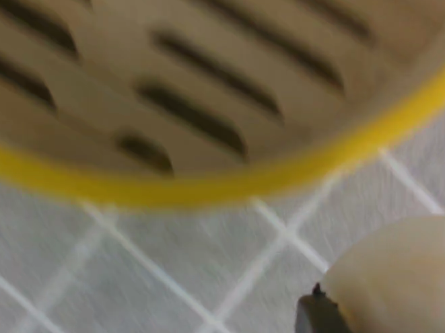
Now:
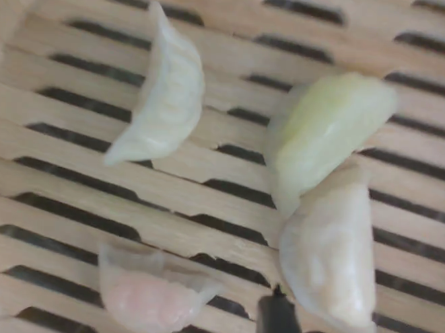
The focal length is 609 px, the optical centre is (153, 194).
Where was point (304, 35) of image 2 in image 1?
out of view
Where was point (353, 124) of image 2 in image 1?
out of view
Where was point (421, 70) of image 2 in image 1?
out of view
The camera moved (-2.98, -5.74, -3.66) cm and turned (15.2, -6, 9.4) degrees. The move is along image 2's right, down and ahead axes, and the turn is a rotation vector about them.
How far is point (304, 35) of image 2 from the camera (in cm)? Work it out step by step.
In image 1: out of view, so can't triangulate
Estimated depth ≈ 21.9 cm
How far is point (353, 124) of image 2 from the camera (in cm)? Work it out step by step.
In image 1: out of view, so can't triangulate
Estimated depth ≈ 20.1 cm
